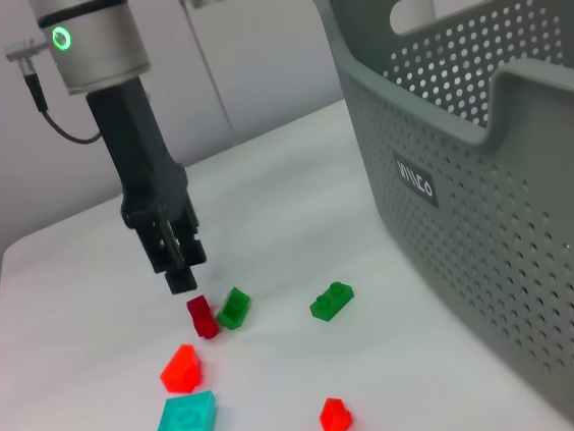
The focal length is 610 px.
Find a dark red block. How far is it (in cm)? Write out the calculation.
Position in the image: (202, 315)
Opposite edges: (194, 297), (211, 338)
Size in pixels = √((211 - 194)² + (338 - 297)²) = 44 px
True size ≈ 3.4 cm
Depth = focal length · true size / size in pixels = 610 · 3.4 / 44 = 47.1 cm
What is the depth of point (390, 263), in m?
0.476
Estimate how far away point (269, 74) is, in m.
0.782
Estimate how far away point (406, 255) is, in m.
0.463
